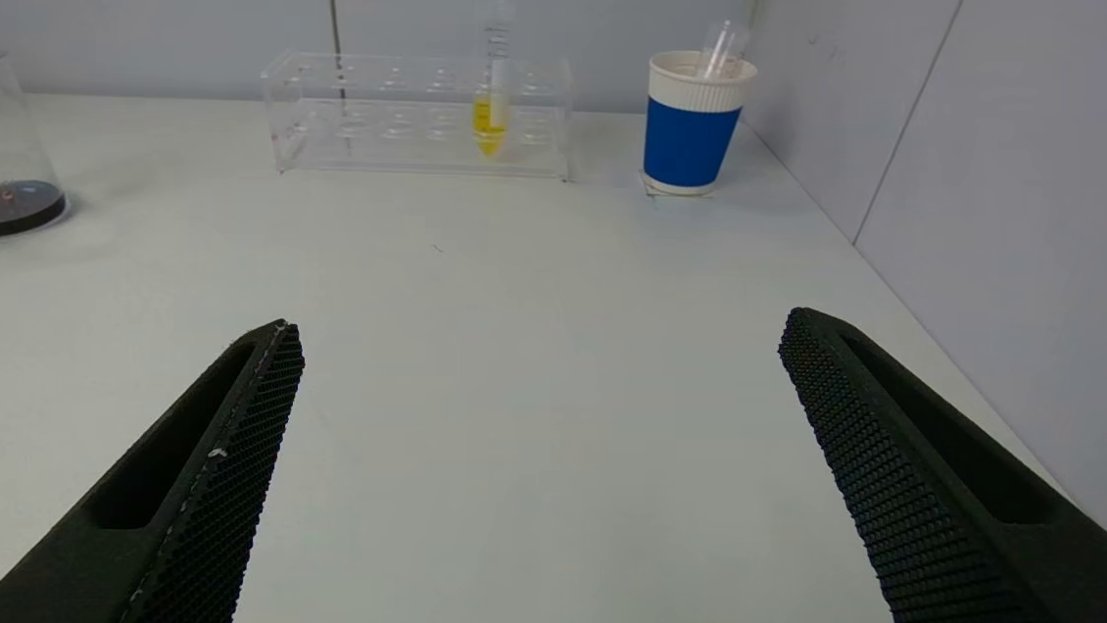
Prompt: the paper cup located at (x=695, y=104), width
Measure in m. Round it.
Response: The paper cup located at (x=695, y=104): about 0.06 m.

